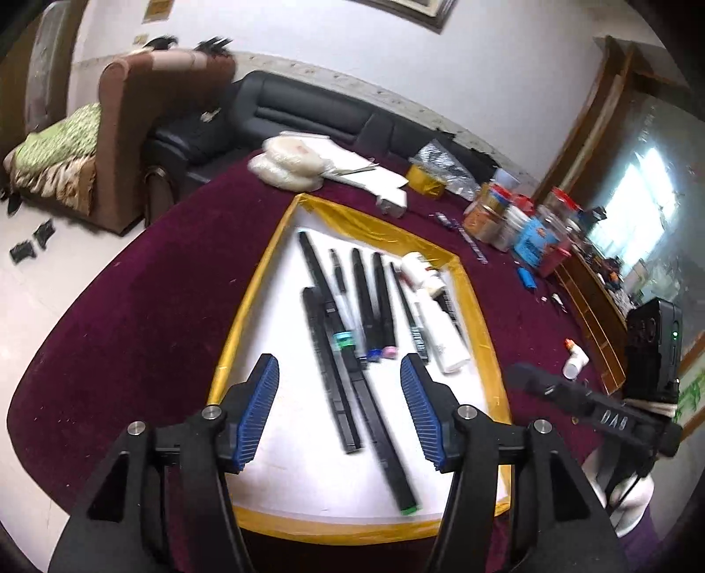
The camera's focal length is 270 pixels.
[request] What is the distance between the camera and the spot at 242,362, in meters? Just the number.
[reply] 0.182
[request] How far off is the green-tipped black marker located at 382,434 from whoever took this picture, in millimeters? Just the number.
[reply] 174
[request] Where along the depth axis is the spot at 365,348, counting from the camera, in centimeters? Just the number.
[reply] 23.2
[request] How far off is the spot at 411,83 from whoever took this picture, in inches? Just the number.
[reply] 51.2
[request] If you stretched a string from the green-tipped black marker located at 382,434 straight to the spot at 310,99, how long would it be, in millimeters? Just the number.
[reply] 1592
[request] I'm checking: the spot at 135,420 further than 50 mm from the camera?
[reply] Yes
